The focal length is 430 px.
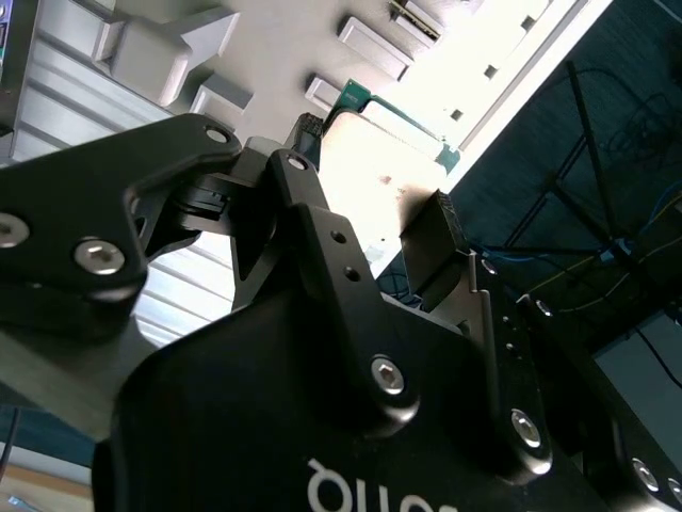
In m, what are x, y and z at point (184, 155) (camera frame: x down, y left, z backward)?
(-0.022, 0.035, -0.095)

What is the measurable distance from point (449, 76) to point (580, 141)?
1063mm

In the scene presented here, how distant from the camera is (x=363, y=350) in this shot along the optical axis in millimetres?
69

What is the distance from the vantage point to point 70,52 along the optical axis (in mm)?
316

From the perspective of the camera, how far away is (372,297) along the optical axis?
0.269 feet

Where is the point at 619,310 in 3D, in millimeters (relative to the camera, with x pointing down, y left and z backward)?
(205, -1024, -1523)

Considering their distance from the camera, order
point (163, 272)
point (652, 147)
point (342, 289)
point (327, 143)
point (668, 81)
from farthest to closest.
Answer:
point (652, 147) → point (668, 81) → point (163, 272) → point (327, 143) → point (342, 289)

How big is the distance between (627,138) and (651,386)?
0.695 metres

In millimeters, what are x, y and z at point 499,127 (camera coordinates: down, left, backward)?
(-105, -133, -348)

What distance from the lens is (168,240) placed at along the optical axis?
0.104 m

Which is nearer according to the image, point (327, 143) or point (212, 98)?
point (327, 143)

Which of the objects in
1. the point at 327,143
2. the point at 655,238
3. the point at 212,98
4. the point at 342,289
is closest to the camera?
the point at 342,289

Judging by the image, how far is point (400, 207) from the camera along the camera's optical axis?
15.3cm

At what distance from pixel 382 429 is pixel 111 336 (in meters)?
0.045

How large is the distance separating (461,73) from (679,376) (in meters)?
1.153

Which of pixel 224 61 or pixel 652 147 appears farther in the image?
pixel 652 147

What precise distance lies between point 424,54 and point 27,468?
1.128 meters

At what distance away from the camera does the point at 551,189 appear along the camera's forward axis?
49.93 inches

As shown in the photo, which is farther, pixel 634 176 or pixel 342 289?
pixel 634 176

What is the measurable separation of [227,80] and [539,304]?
286 mm

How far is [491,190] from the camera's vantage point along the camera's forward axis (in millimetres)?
1281

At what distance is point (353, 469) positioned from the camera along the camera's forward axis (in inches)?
2.41

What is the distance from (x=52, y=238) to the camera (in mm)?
63
